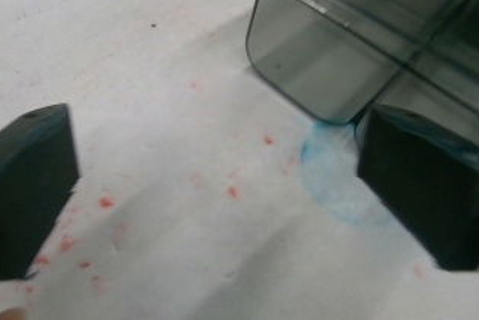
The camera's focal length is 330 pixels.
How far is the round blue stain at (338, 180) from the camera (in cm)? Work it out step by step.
Physical size ≈ 4.5 cm
Edge pixels: (315, 126), (357, 225)
Apparent size = √((357 - 315)² + (225 - 126)²) = 108 px
Distance from the camera = focal length × physical size / apparent size = 330 × 4.5 / 108 = 13.8 cm
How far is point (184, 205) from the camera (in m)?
0.12
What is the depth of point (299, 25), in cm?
12.5
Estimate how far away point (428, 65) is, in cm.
17.8
